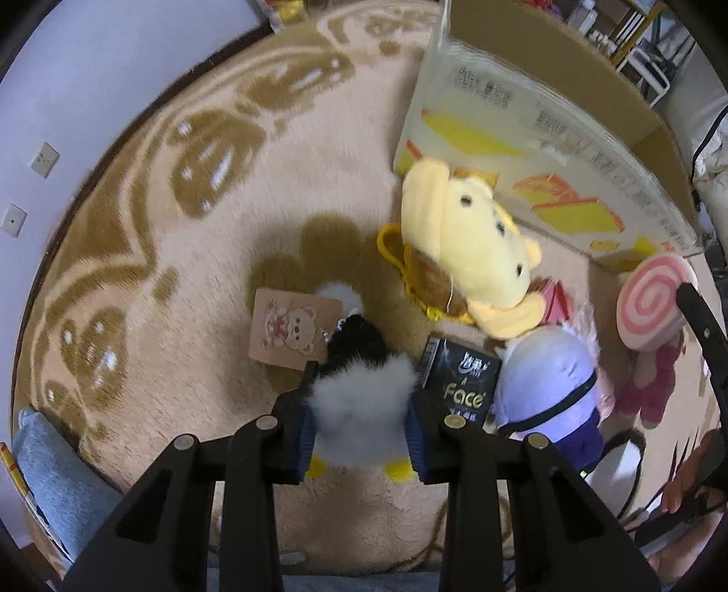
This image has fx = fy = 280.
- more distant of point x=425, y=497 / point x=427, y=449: Point x=425, y=497.
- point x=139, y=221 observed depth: 171 mm.
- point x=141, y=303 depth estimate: 149 mm.
